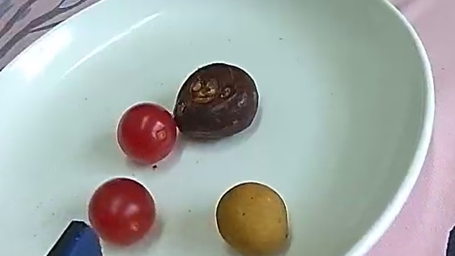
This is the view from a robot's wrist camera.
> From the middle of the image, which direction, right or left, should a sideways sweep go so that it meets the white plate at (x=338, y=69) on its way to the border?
right
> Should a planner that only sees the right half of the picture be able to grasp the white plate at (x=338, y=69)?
yes
